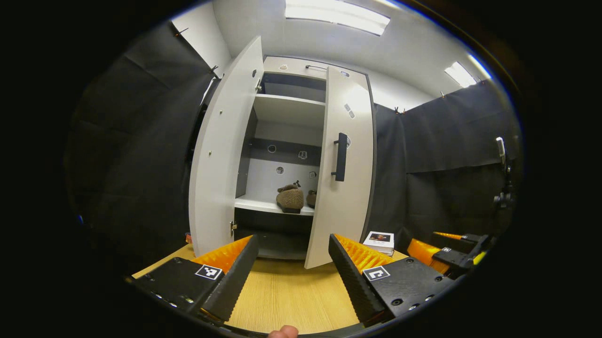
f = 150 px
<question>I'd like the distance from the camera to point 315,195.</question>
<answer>53.1 cm</answer>
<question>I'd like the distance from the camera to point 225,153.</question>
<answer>33.1 cm</answer>
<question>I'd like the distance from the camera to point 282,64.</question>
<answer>51.0 cm</answer>
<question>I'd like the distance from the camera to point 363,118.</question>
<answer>45.0 cm</answer>
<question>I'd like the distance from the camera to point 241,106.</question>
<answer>37.8 cm</answer>
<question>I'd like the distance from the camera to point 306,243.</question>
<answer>58.6 cm</answer>
